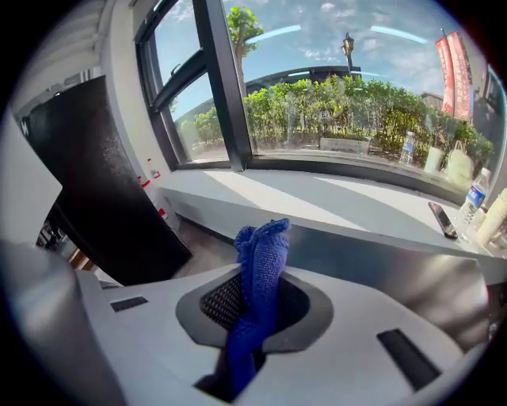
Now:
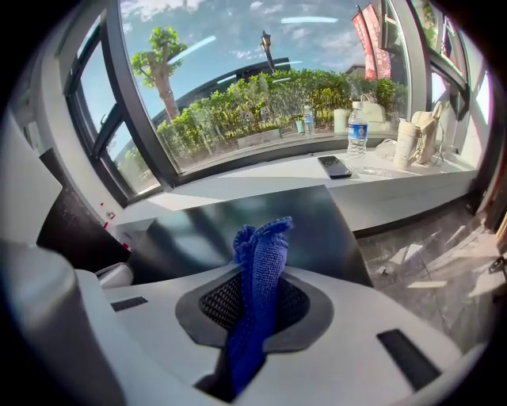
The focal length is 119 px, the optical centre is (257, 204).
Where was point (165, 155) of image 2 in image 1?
[247, 131]
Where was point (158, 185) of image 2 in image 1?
[224, 160]
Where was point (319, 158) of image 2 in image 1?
[430, 204]
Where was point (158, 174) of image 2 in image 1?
[231, 149]
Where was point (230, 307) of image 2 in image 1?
on the gripper
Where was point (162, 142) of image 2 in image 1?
[246, 115]
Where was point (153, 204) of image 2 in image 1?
[214, 180]
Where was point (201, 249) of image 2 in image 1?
out of view
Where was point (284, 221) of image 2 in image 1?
on the gripper
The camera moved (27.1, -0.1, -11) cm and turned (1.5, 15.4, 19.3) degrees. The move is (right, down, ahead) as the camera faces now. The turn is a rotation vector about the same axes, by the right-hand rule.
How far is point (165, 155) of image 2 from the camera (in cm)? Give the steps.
Same point in image 1: (247, 131)
Lens distortion: too large to triangulate
Depth by eye ≈ 65.6 cm
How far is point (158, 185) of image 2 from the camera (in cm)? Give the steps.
Same point in image 1: (224, 160)
Lens distortion: too large to triangulate
Depth by eye ≈ 74.5 cm
